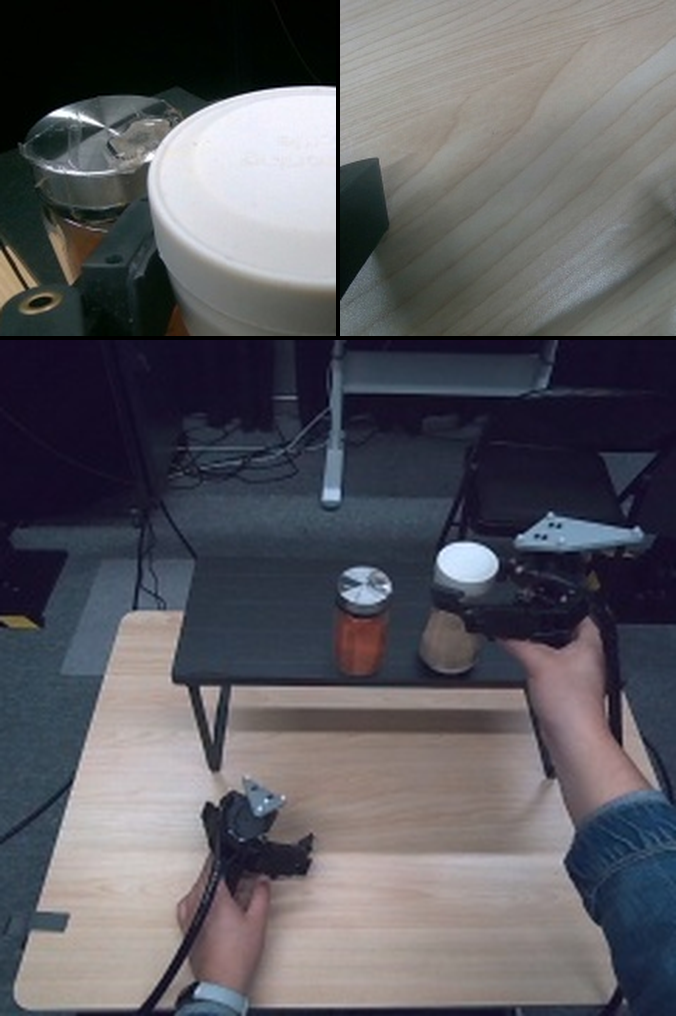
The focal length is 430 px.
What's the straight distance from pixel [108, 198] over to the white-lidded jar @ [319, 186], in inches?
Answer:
6.6 inches
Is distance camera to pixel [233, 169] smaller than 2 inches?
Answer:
nope
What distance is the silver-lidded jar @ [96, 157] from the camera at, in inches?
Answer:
9.1 inches
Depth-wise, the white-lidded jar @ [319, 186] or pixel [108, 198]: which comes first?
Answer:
the white-lidded jar @ [319, 186]
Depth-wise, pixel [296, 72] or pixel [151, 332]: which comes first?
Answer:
pixel [151, 332]
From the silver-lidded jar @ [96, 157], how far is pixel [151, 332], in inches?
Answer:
6.4 inches
